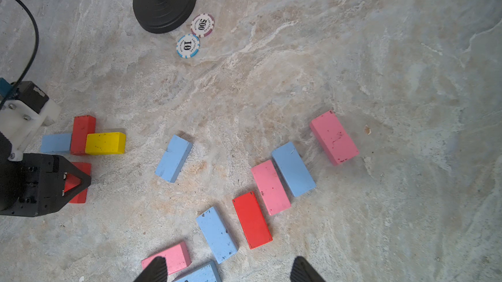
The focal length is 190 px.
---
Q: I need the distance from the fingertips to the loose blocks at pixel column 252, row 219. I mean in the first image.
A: 6.0 inches
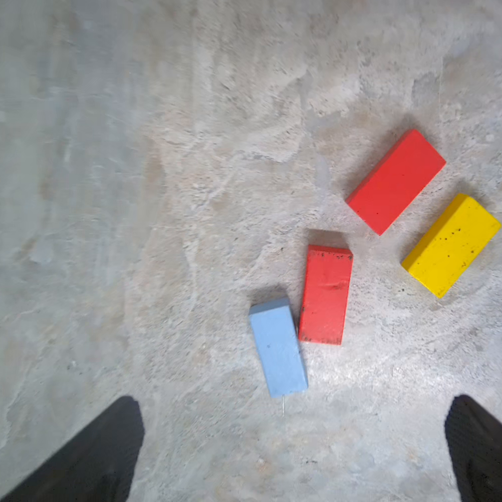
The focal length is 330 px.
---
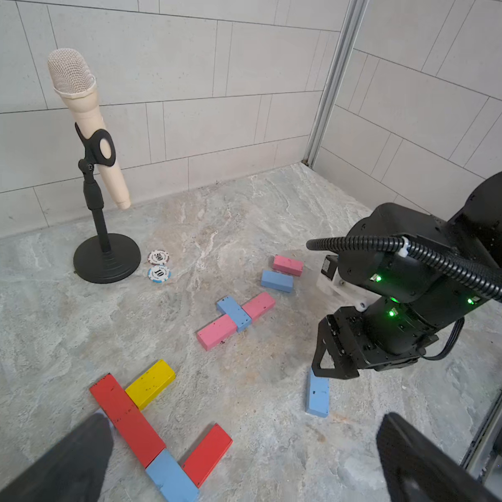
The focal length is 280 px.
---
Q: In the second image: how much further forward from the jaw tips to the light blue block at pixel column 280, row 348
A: 3.9 inches
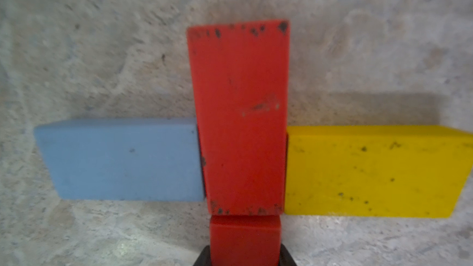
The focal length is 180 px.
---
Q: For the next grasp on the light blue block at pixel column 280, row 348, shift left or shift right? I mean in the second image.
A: Left
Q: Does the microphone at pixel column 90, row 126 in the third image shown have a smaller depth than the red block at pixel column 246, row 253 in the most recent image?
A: No
